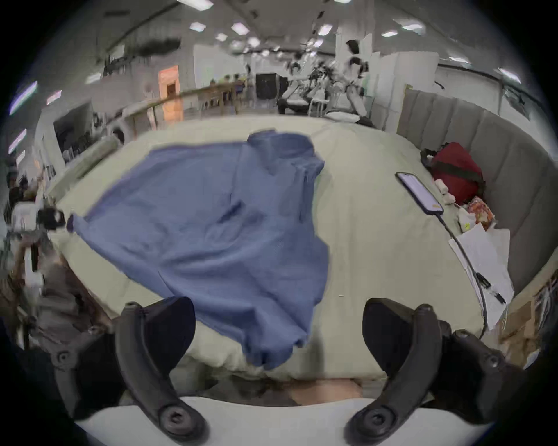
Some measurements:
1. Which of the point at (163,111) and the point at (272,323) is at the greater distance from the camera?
point at (163,111)
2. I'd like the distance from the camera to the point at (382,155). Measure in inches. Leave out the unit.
18.4
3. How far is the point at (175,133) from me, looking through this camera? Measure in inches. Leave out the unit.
28.6
